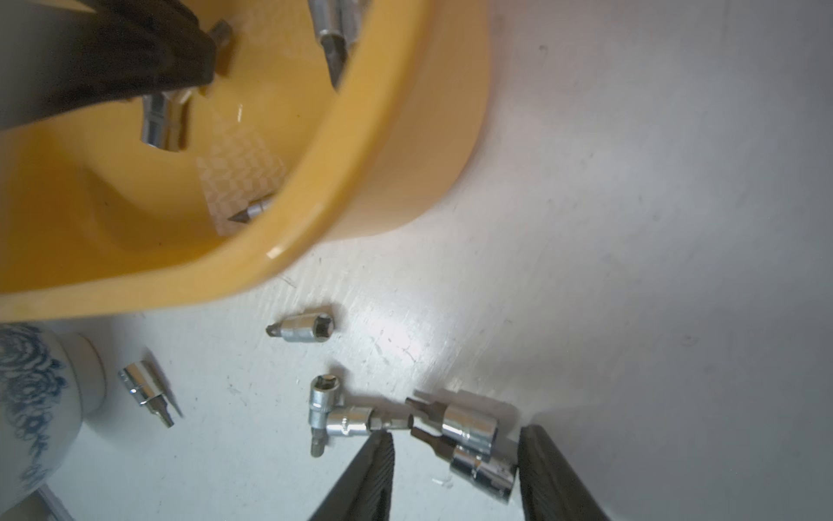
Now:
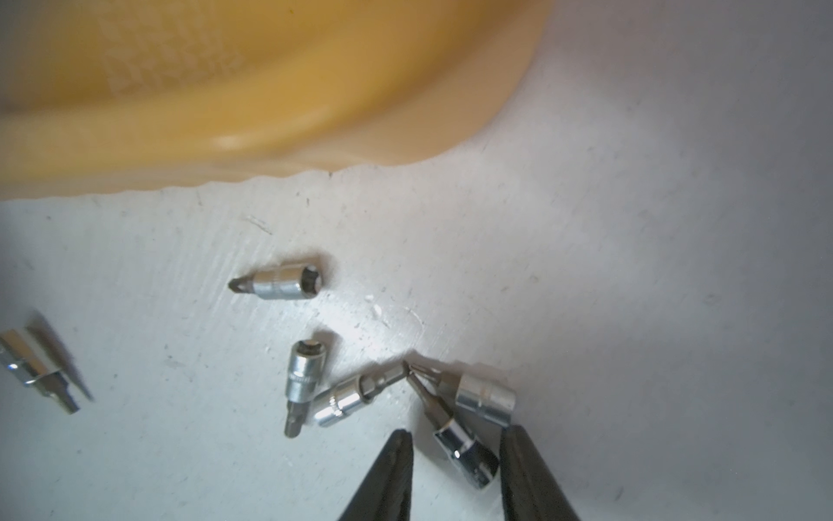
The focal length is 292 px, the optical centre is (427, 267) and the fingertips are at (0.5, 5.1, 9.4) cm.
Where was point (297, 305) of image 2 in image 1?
[316, 345]
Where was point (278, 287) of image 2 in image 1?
[297, 333]
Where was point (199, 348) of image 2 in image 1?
[250, 379]
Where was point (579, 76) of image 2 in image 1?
[533, 136]
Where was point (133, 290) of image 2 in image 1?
[205, 332]
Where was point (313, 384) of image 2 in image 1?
[329, 413]
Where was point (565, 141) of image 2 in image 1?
[526, 196]
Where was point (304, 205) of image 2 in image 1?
[318, 263]
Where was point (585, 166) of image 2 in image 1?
[546, 217]
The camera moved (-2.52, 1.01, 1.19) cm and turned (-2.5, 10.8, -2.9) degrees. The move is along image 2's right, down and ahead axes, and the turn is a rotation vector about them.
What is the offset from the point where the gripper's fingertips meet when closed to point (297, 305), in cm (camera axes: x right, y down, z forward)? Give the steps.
In image 1: (316, 345)
Lens distortion: small
With the camera's turn undone = (316, 345) rotated by (2.5, -10.8, 2.9) degrees = (245, 331)
Disparity in x = 245 - 297 = -52 px
Pixels from centre = 245 - 427 = -182 px
Depth = (focal length · move right - pixels from centre · move ahead) / disparity = (292 · (-2.52) - (-182) · 1.19) / (-52) = (-735.84 - (-216.58)) / (-52) = -519.26 / (-52) = 10.0 cm
Right of the camera = (x - centre x) · depth / focal length = (297 - 427) · 10.0 / 292 = -4.5 cm
Down from the camera = (y - centre y) · depth / focal length = (305 - 267) · 10.0 / 292 = 1.3 cm
Offset = (right, down, depth) - fingertips = (-4.5, 1.3, 10.0) - (0.5, 5.1, 9.4) = (-5.0, -3.8, 0.6) cm
Is that point where the fingertips would close? no
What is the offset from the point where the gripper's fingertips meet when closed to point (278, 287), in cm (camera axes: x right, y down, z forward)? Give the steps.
In image 1: (297, 333)
Lens distortion: small
With the camera's turn undone = (297, 333) rotated by (2.5, -10.8, 2.9) degrees = (222, 318)
Disparity in x = 222 - 278 = -56 px
Pixels from centre = 222 - 427 = -205 px
Depth = (focal length · move right - pixels from centre · move ahead) / disparity = (292 · (-2.52) - (-205) · 1.19) / (-56) = (-735.84 - (-243.95)) / (-56) = -491.89 / (-56) = 8.8 cm
Right of the camera = (x - centre x) · depth / focal length = (278 - 427) · 8.8 / 292 = -4.5 cm
Down from the camera = (y - centre y) · depth / focal length = (287 - 267) · 8.8 / 292 = 0.6 cm
Offset = (right, down, depth) - fingertips = (-4.5, 0.6, 8.8) - (0.5, 5.1, 9.4) = (-5.0, -4.5, -0.6) cm
Is that point where the fingertips would close? no
